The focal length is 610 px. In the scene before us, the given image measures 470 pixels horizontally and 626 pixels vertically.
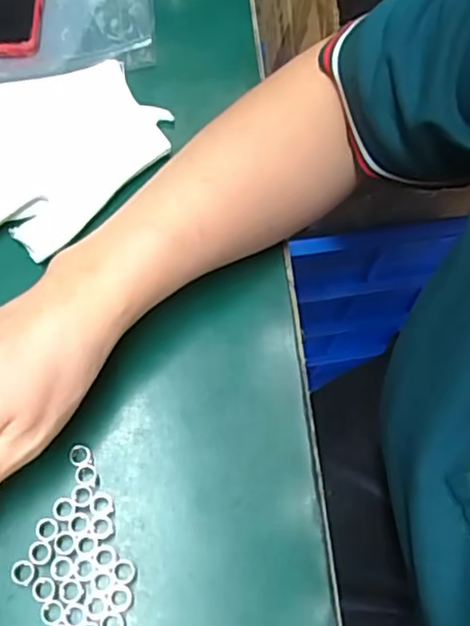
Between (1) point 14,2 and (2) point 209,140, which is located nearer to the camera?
(2) point 209,140

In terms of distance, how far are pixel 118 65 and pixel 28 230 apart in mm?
134

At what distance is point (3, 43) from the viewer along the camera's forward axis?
0.41m

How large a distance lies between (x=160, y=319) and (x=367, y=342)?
24.36 inches

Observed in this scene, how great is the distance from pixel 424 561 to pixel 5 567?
188 millimetres

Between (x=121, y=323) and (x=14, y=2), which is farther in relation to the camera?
(x=14, y=2)

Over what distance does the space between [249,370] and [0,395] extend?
0.13 meters

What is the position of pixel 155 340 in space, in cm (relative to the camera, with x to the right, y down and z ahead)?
(-4.4, 1.6, 32.8)

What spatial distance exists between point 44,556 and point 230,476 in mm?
94

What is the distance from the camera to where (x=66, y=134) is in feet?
1.24

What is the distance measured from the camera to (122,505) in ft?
0.94

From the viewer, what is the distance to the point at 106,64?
400mm

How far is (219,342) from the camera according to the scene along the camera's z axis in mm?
332

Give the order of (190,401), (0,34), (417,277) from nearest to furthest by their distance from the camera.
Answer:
(190,401) → (0,34) → (417,277)

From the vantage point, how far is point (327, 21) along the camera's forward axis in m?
0.55

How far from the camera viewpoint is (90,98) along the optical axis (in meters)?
0.39

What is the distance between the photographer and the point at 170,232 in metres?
0.29

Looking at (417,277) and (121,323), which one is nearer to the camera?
(121,323)

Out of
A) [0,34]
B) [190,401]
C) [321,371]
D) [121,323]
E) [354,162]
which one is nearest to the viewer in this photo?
[121,323]

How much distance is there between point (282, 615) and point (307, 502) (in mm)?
51

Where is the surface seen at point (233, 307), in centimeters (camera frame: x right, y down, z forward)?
(-0.3, -0.2, 33.9)

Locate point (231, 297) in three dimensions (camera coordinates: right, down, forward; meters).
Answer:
(-0.004, -0.007, 0.341)

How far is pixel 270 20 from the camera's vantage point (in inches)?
28.44
